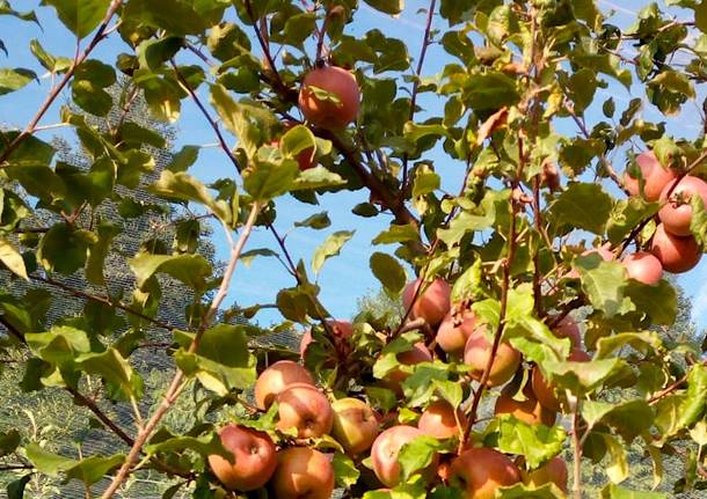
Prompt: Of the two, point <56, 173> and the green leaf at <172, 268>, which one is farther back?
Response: It's point <56, 173>.

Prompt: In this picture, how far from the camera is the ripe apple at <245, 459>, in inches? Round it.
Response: I'd say 58 in.

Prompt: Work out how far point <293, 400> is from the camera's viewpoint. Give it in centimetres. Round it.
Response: Somewhere near 152 cm.

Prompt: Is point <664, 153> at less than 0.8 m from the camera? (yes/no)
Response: no

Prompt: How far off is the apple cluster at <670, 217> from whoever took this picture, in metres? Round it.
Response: Looks like 1.56 m.

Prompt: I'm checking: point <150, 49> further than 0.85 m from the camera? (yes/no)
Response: yes

